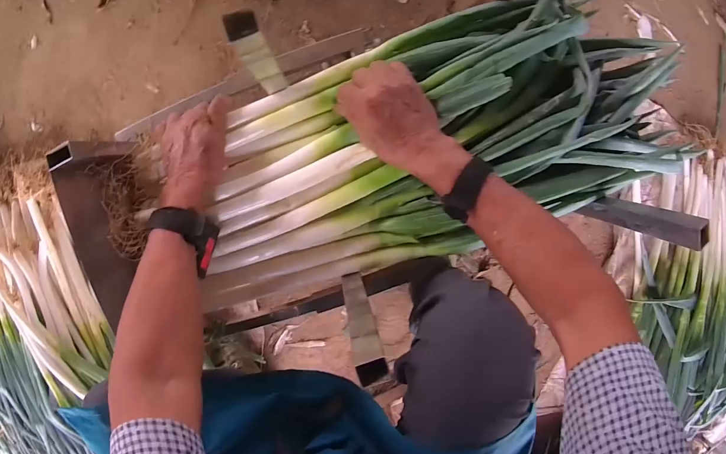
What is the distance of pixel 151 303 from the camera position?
0.894 feet

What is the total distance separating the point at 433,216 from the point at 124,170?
1.309 ft

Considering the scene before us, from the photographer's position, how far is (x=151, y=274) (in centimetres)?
29.1

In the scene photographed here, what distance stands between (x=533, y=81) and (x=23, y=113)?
104.4cm

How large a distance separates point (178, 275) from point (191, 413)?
5.05 inches

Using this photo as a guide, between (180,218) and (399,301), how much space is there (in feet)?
1.570

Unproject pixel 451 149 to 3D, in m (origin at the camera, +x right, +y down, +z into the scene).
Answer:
(0.092, -0.078, 0.364)

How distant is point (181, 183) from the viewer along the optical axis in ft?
1.172

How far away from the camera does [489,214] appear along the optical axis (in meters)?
0.332

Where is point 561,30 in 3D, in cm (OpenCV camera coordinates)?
(26.2, -23.3, 36.2)

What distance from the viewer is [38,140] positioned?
1.906ft

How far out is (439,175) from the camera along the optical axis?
0.356 metres

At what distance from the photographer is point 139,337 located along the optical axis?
0.831ft

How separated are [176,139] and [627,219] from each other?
1.832ft

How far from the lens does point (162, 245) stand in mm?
311

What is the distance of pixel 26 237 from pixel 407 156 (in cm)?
80.9

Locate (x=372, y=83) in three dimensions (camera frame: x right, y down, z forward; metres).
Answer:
(0.013, -0.150, 0.365)

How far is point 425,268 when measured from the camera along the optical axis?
51.3cm
